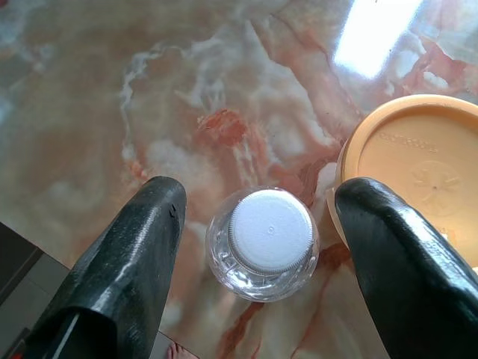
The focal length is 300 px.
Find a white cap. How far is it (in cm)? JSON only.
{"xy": [271, 229], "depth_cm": 9.5}
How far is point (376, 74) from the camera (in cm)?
26.9
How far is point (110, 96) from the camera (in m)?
0.26
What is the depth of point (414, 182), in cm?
18.0
